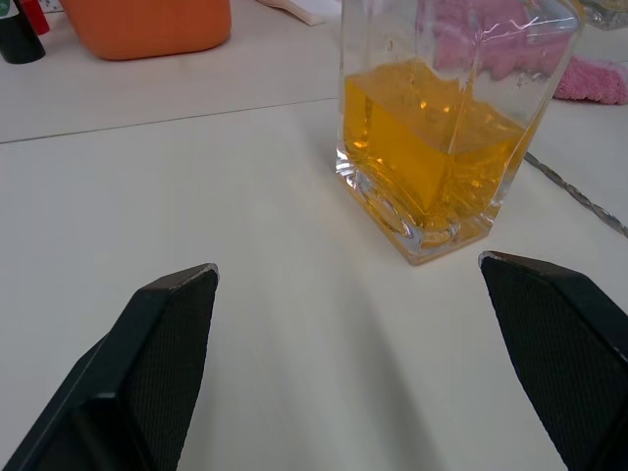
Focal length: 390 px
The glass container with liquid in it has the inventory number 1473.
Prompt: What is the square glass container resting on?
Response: A white surface

Prompt: Which is closer to where the photo was taken from, point (333, 439) or point (368, 175)?
Response: point (333, 439)

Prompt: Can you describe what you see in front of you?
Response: I see a square clear glass container partly filled with amber liquid on a white surface between my two dark gripper fingers, with an orange object, a pink fuzzy item and a few other things behind it.

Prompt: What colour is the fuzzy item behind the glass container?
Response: The fuzzy item is pink.

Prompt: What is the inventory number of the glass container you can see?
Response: Its inventory number is 1473.

Prompt: Do you think the square bottle near (446, 128) or point (258, 264) is closer to the camera?
Response: square bottle near (446, 128)

Prompt: How much extra distance from the camera does point (194, 53) have compared with point (480, 49)? (Unit: meters) Number only.
Response: 0.277

Prompt: Work out how far the square bottle near (446, 128) is from point (359, 402). (Unit: meters) Number only.
Response: 0.116

